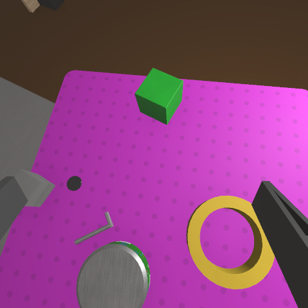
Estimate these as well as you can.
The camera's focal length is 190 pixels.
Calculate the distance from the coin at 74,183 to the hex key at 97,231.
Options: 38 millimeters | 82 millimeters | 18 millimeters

82 millimeters

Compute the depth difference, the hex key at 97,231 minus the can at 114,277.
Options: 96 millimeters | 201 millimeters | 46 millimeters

46 millimeters

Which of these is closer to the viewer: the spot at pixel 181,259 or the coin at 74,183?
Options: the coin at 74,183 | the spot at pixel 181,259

the spot at pixel 181,259

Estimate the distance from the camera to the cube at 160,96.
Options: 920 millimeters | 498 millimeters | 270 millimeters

270 millimeters

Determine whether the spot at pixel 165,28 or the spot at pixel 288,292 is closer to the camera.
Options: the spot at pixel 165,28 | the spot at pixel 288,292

the spot at pixel 288,292

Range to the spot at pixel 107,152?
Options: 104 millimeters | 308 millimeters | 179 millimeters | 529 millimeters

308 millimeters

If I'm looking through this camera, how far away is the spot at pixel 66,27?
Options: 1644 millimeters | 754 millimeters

1644 millimeters

